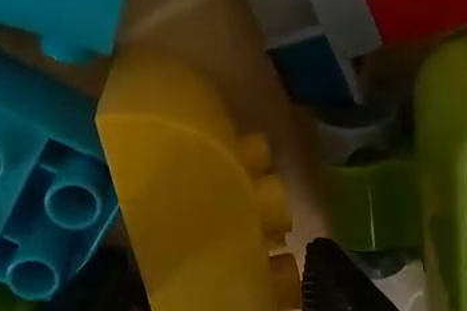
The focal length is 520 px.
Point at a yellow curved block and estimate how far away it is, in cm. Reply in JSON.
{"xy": [186, 218], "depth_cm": 7.4}
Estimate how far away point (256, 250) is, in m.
0.076
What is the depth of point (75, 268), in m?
0.089
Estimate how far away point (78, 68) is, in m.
0.099
